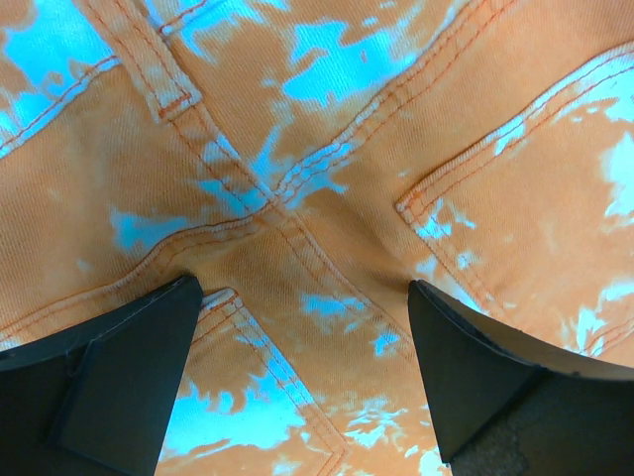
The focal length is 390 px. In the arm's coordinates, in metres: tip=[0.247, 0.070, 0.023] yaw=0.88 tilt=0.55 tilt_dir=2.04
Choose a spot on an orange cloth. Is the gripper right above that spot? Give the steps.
Orange cloth: pixel (311, 156)
Where the gripper would land: (301, 287)
Offset right in the image: about 0.001 m
Offset up in the image: about 0.052 m
Image right, in the arm's axes = (cos(yaw), sin(yaw)) = (cos(0.88), sin(0.88)) = (0.637, 0.771)
Image up, in the arm's axes = (-sin(yaw), cos(yaw)) = (-0.771, 0.637)
Move = offset right * image right + offset up * image up = 0.001 * (0.637, 0.771) + 0.052 * (-0.771, 0.637) = (-0.039, 0.034) m
Target = tip + move = (0.247, 0.070) + (-0.039, 0.034) = (0.208, 0.104) m
Distance to move = sqrt((-0.039)^2 + 0.034^2) = 0.052 m
Lined up (within 0.02 m)? 0.052 >= 0.02, so no
